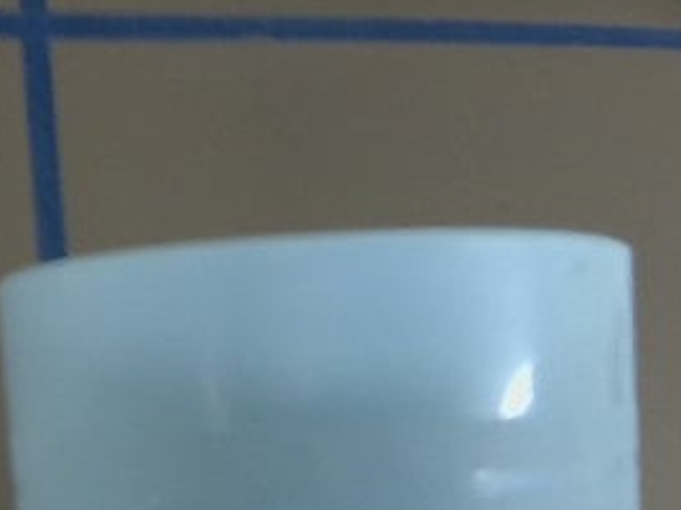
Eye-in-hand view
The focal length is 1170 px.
Find the distance between pixel (423, 77) and the camera.
Answer: The depth of pixel (423, 77) is 18.2 inches.
Find the distance between pixel (555, 313) and the camera.
Answer: The depth of pixel (555, 313) is 5.2 inches.
Find the distance between pixel (351, 366) and the camera.
Answer: The depth of pixel (351, 366) is 4.7 inches.
Find the distance between pixel (184, 102) and the camera.
Answer: The depth of pixel (184, 102) is 16.0 inches.
Find the distance between pixel (339, 392) and the camera.
Answer: The depth of pixel (339, 392) is 4.7 inches.
Find the distance between pixel (59, 498) and the camera.
Answer: The depth of pixel (59, 498) is 5.1 inches.
